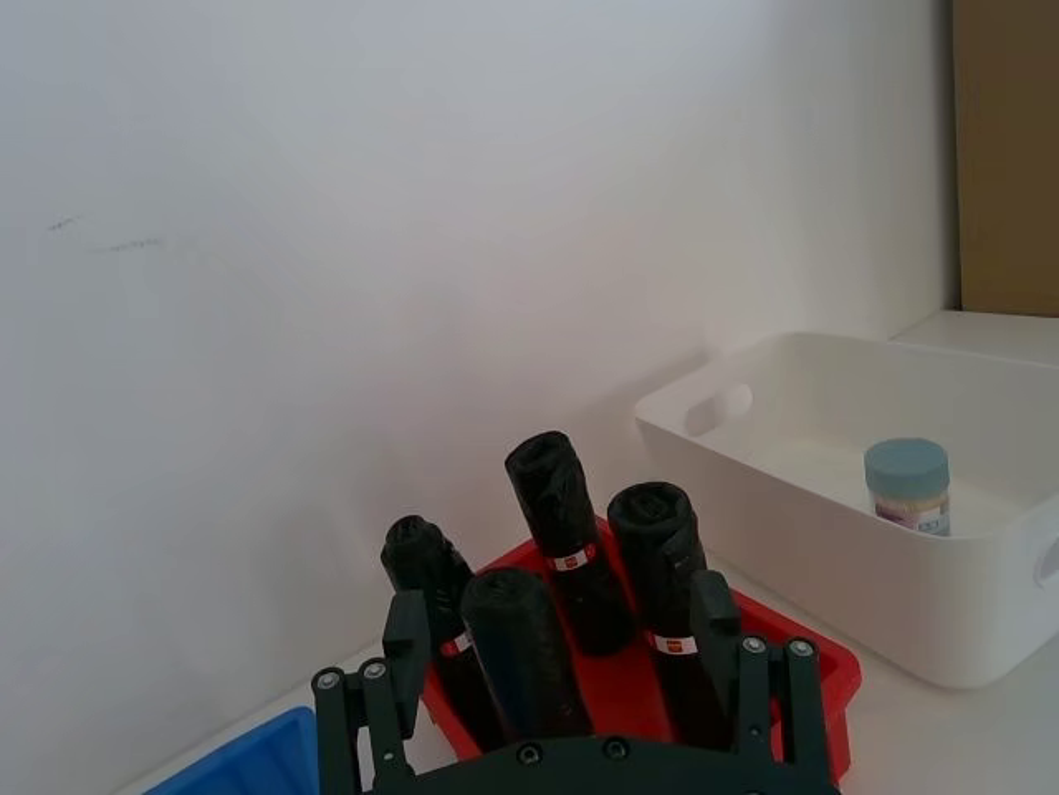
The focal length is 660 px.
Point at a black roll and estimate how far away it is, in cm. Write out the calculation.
Pixel: (546, 472)
Edge pixels: (543, 556), (598, 535)
Size in pixels = √((598 - 543)² + (556 - 535)²) = 59 px
Real size ≈ 3.8 cm
Depth = focal length × real size / size in pixels = 660 × 3.8 / 59 = 42.5 cm
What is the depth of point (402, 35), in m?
0.466
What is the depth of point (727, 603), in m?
0.167
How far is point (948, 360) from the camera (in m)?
0.476
